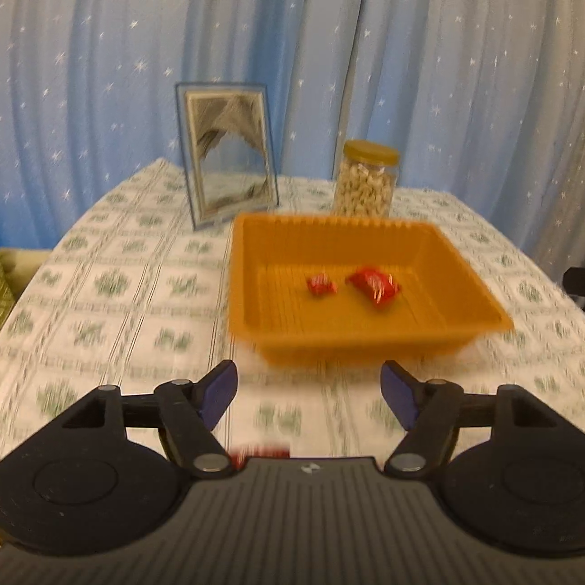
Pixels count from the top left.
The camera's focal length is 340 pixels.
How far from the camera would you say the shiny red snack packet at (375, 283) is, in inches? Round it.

15 inches

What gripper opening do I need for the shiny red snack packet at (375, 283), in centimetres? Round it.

3 centimetres

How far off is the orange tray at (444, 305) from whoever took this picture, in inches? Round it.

15 inches

